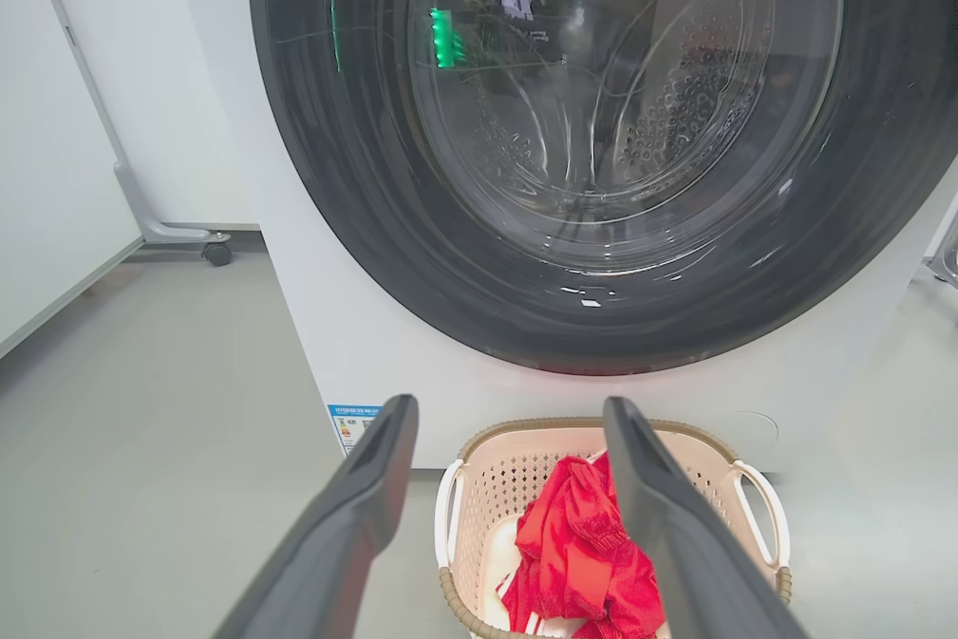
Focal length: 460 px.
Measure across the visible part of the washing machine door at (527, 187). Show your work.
Actual size ≈ 44.1 cm
Opposite edges: (306, 187), (934, 187)
Apparent size = 934 − 306 = 628 px
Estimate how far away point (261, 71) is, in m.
0.299
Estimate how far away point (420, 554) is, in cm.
51.1
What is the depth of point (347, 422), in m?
0.520
